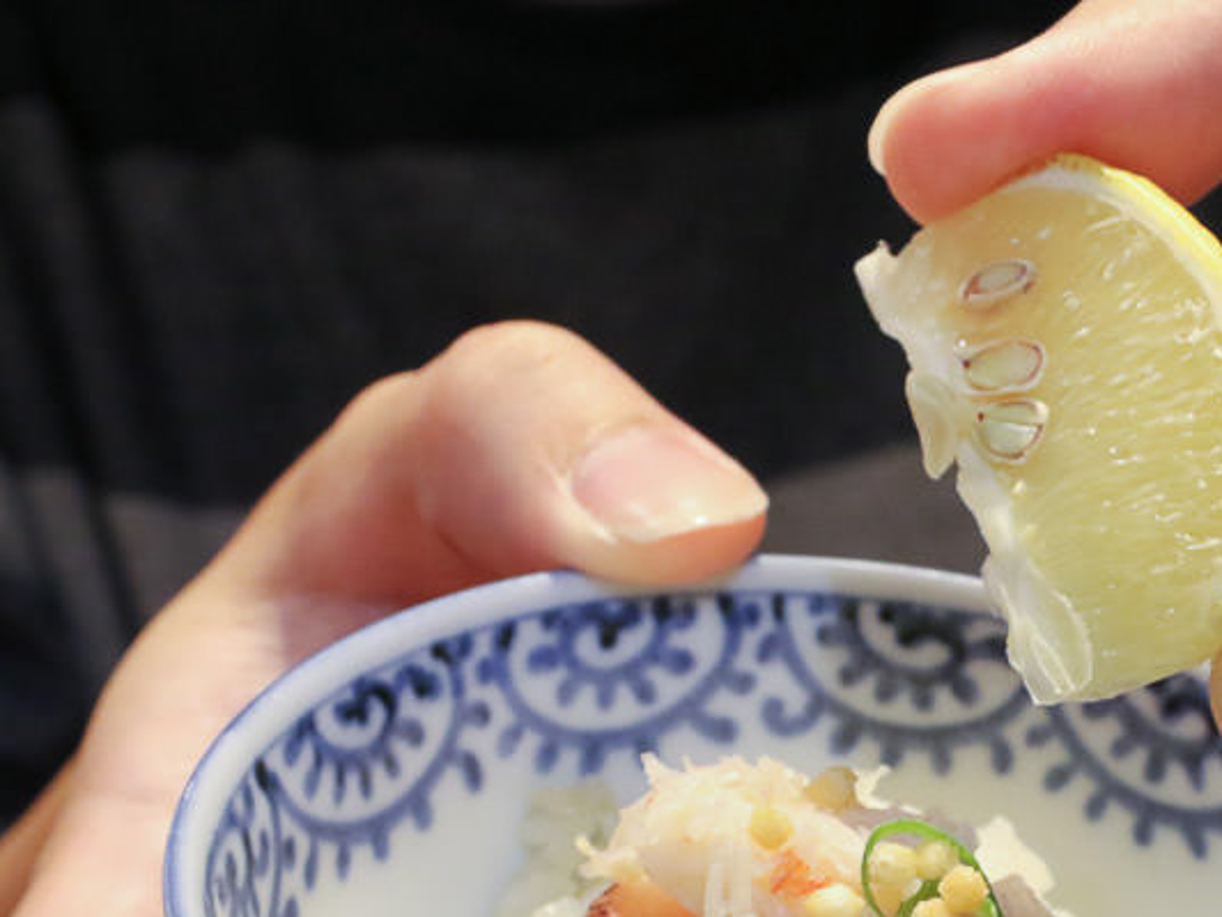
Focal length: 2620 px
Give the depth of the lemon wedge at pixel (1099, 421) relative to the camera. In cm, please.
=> 23 centimeters
